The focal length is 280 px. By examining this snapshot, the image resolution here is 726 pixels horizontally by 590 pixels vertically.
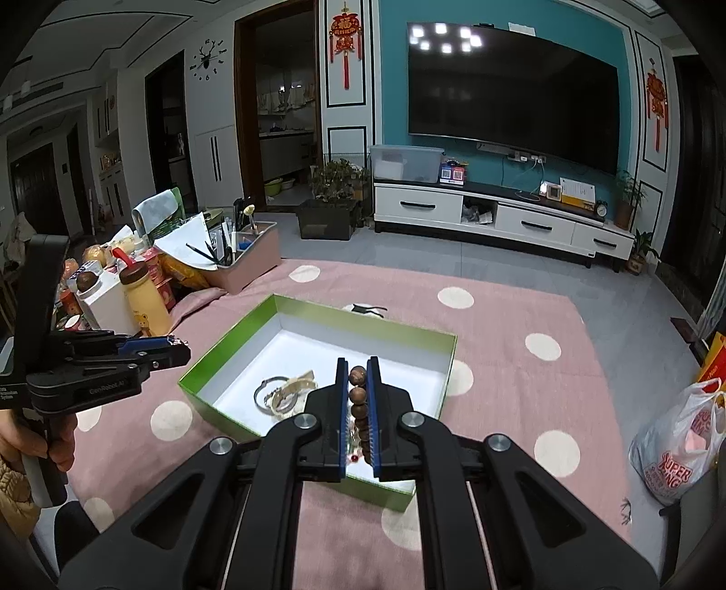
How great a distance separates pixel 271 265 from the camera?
63.4cm

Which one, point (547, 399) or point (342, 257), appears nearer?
point (547, 399)

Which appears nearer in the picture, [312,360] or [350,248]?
[312,360]

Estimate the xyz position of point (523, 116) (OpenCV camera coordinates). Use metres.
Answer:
(1.136, -1.232, 1.390)

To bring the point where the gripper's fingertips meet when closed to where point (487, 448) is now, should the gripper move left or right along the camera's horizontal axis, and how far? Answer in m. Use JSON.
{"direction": "right", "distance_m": 0.035}

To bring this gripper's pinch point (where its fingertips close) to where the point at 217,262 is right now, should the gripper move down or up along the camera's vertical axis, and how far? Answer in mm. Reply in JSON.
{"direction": "up", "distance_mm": 103}

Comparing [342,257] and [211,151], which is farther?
[211,151]

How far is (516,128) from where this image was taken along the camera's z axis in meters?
1.459

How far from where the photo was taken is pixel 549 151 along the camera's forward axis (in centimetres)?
144.3

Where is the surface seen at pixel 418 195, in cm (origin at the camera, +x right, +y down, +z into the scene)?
(38.6, -64.7, 172.7)

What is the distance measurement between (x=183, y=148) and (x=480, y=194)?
4108 millimetres

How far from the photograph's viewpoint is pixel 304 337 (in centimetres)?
43.1

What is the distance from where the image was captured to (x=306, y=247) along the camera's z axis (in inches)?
71.98

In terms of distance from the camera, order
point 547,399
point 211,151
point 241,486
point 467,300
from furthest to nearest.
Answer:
point 211,151
point 467,300
point 547,399
point 241,486

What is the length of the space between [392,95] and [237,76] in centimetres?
150.7

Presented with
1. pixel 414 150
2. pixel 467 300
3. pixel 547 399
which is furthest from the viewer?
pixel 414 150

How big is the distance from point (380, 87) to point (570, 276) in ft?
6.147

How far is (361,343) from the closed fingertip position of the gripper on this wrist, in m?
0.263

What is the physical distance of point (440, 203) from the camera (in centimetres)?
170.8

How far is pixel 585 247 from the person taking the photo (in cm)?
146.9

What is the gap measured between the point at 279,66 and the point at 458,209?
3621mm

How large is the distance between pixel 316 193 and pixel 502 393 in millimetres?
1970

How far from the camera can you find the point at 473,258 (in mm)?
1641

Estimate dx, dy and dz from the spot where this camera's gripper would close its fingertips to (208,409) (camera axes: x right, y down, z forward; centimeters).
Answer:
(-16.1, 8.5, 11.9)

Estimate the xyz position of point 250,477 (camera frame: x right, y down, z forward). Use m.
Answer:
(-0.031, 0.053, 0.063)

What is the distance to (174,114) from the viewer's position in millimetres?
2779

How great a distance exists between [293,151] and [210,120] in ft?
4.381
